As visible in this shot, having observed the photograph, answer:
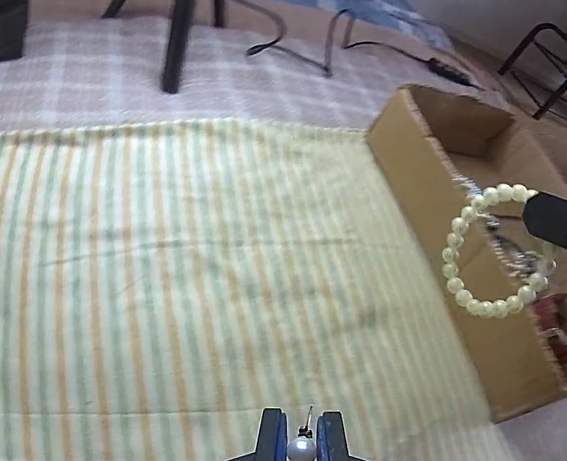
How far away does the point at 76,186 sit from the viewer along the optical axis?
0.244m

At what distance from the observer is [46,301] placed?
0.644 ft

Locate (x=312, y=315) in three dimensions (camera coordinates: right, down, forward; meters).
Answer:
(0.016, 0.047, 0.246)

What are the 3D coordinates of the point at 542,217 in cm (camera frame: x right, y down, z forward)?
(10.0, -0.9, 15.2)

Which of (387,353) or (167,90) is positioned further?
(167,90)

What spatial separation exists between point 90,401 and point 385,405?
0.154 meters

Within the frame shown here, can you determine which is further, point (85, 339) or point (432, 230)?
point (432, 230)

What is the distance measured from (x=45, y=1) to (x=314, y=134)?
31.6 cm

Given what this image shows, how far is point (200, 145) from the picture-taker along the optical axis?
0.979 feet

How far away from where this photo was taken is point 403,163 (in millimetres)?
322

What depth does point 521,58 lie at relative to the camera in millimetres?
1960

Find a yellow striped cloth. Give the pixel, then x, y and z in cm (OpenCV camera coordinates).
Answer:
[45,289], at (-12.0, 2.5, 20.0)

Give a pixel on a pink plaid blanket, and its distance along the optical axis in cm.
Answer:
[66,87], 29.7 cm

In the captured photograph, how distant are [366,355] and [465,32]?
211.6 cm

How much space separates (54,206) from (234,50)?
244 millimetres

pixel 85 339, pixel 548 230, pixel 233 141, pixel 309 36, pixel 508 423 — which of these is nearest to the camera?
pixel 548 230

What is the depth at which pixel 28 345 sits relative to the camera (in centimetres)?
18.0

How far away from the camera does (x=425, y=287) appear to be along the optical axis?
291 mm

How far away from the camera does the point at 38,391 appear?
0.169 m
